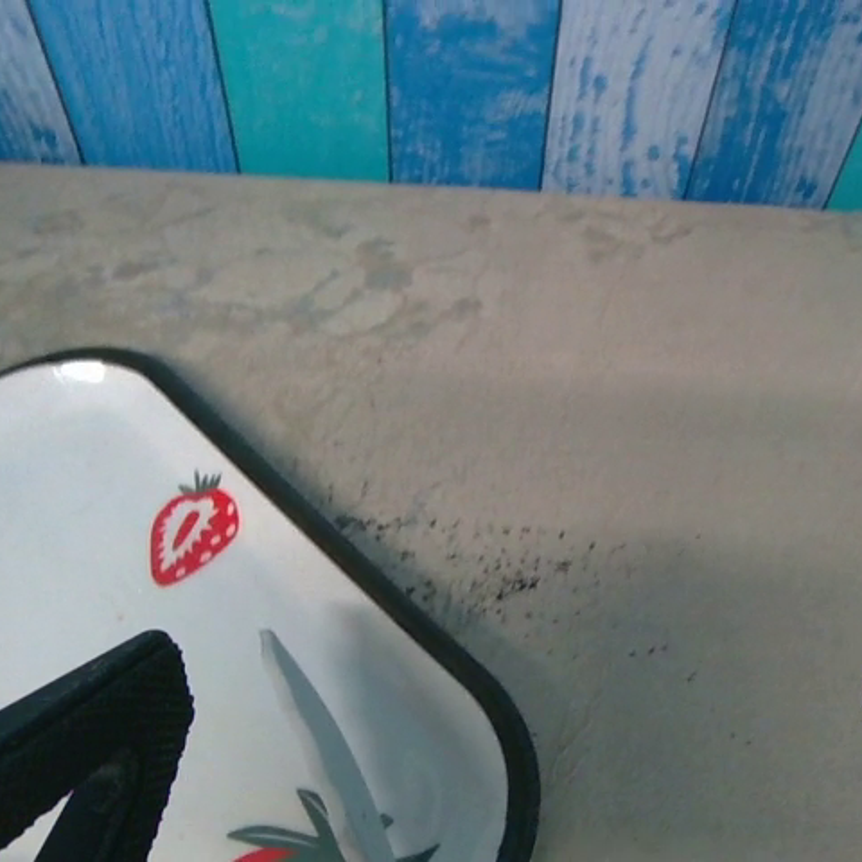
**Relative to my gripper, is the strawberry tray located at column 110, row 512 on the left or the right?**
left

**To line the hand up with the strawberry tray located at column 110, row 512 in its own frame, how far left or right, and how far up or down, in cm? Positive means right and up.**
-14.9, -7.0

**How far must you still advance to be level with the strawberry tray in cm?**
13.6

